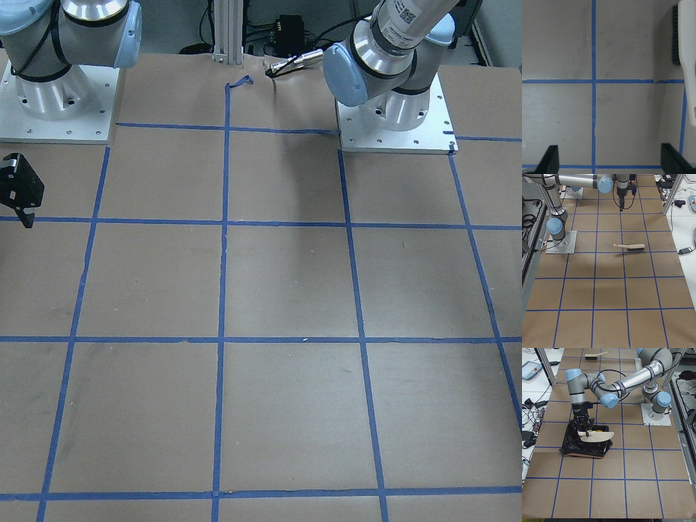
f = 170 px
**Question:** how far ahead of the gripper tips is the cream brush at 687,61 along its axis
Answer in a sentence.
**Answer:** It's 0.223 metres.

**Question:** Teleop question: on the wrist feed, do I drive up or down to aim at the cream brush at 687,61? Answer in a sentence.
**Answer:** It's up.

**Question:** how much do we shift the wrist sideways to center the fingers on the cream brush at 687,61
Tell me briefly.
**Answer:** Probably 0.188 metres to the right.

